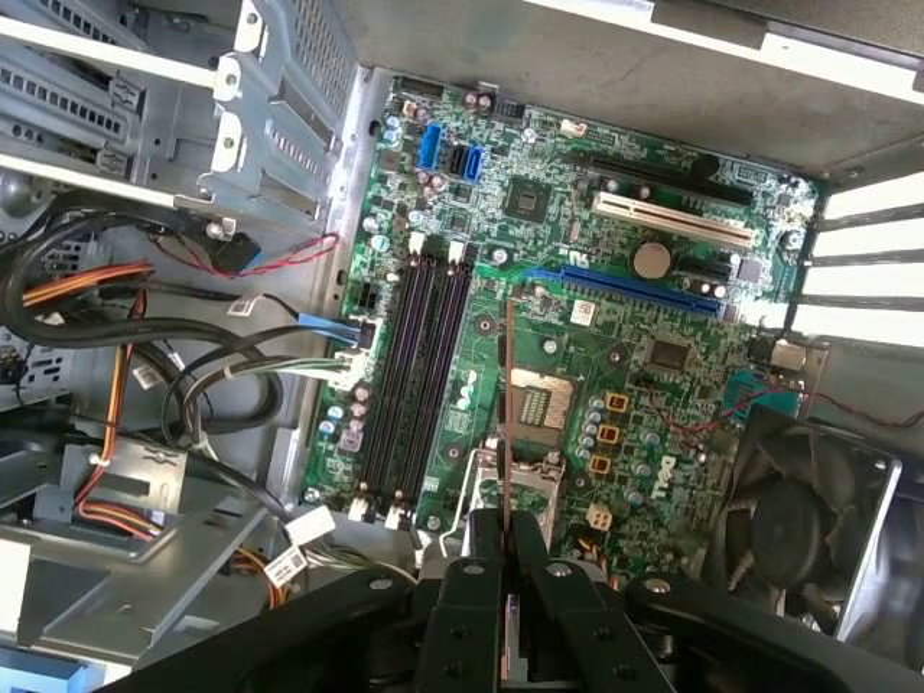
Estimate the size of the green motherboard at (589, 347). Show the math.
Actual size ≈ 23.6 cm
Edges: (346, 286), (752, 389)
Size in pixels = sqrt((752 - 346)^2 + (389 - 286)^2) = 419 px
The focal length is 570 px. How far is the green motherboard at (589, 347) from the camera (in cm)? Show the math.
Distance from the camera = focal length * actual size / size in pixels = 570 * 23.6 / 419 = 32.1 cm
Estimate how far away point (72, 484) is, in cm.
28.2
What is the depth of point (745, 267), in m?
0.315
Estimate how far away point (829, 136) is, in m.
0.262
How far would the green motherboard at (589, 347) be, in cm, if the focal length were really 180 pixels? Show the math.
Distance from the camera = focal length * actual size / size in pixels = 180 * 23.6 / 419 = 10.1 cm
